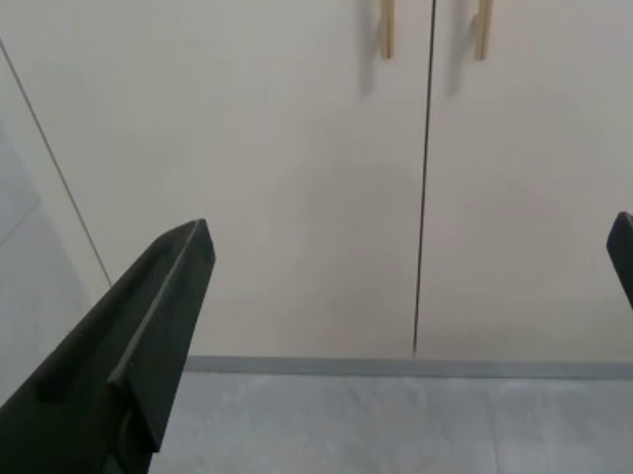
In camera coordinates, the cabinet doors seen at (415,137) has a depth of 22 inches.
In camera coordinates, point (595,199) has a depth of 22 inches.
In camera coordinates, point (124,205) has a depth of 25 inches.
